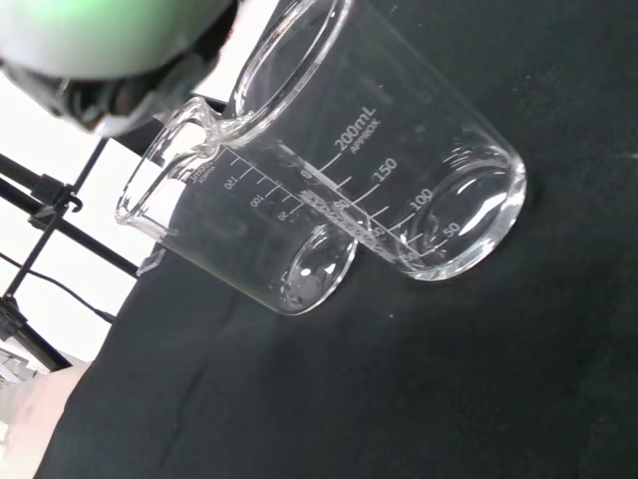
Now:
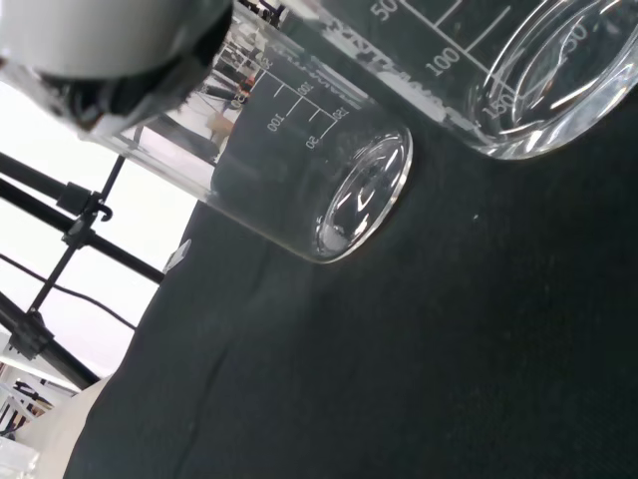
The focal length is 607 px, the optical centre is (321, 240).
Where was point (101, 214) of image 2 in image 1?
[72, 205]
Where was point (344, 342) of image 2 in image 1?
[299, 384]
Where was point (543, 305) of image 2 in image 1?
[422, 389]
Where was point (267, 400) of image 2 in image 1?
[239, 416]
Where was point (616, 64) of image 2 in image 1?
[479, 240]
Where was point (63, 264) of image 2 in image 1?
[37, 252]
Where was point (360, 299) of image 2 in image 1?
[312, 353]
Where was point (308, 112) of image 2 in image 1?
[281, 195]
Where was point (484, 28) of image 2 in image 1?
[400, 217]
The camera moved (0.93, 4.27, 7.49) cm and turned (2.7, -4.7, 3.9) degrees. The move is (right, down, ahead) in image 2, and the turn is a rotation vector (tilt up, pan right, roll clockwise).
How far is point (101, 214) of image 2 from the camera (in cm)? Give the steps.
In image 1: (72, 205)
Lens distortion: small
Corrected for the turn = (72, 205) rotated by (-2.7, 4.7, -3.9) degrees = (128, 249)
Shift in y = 249 - 214 = 35 px
Pixels from centre = 249 - 240 = 9 px
Depth = (focal length * move down - pixels from centre * move ahead) / shift = (607 * 4.27 - 9 * 7.49) / 35 = (2591.89 - 67.41) / 35 = 2524.48 / 35 = 72.1 cm
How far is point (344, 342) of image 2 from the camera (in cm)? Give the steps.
In image 1: (299, 384)
Lens distortion: small
Corrected for the turn = (299, 384) rotated by (-2.7, 4.7, -3.9) degrees = (360, 414)
Shift in y = 414 - 342 = 72 px
Pixels from centre = 414 - 240 = 174 px
Depth = (focal length * move down - pixels from centre * move ahead) / shift = (607 * 4.27 - 174 * 7.49) / 72 = (2591.89 - 1303.26) / 72 = 1288.63 / 72 = 17.9 cm
